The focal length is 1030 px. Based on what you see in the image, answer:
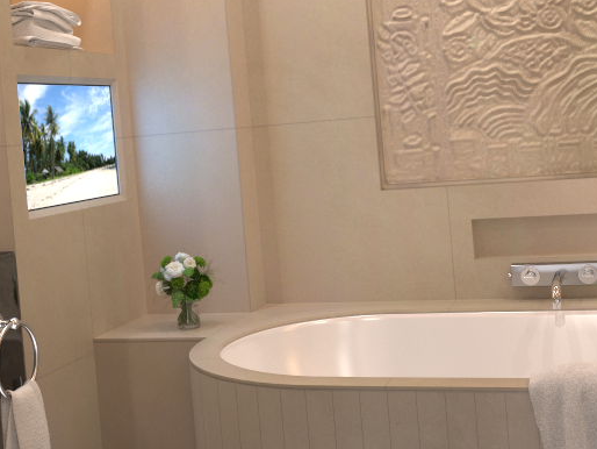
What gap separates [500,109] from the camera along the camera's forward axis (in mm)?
3238

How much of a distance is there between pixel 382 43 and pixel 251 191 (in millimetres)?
648

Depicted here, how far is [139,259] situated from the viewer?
3.45m

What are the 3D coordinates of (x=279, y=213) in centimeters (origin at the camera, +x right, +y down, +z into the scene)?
(-7, -4, 346)

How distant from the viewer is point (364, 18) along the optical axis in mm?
3304

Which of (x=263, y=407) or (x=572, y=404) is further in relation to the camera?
(x=263, y=407)

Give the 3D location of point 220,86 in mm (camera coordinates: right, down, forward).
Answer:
(-255, -447, 3315)

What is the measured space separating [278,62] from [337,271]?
72cm

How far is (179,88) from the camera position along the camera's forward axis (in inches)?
132

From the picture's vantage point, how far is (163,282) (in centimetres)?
314

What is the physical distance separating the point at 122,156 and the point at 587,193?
1467mm

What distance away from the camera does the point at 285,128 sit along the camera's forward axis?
3424 millimetres

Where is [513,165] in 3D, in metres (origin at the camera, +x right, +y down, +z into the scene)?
(0.67, -0.18, 3.25)

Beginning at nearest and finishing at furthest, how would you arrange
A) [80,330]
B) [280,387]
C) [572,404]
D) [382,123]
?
[572,404], [280,387], [80,330], [382,123]

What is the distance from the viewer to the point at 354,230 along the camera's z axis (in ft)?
11.1

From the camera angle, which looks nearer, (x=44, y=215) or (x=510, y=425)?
(x=510, y=425)

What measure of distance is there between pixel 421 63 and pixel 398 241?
0.58 meters

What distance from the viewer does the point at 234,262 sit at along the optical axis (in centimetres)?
337

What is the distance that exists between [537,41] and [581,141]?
1.10 feet

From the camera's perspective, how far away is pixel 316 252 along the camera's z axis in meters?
3.44

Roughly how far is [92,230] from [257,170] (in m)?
0.63

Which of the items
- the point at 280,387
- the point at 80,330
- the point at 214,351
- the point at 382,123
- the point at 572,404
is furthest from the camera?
the point at 382,123

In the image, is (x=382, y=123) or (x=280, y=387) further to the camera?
(x=382, y=123)
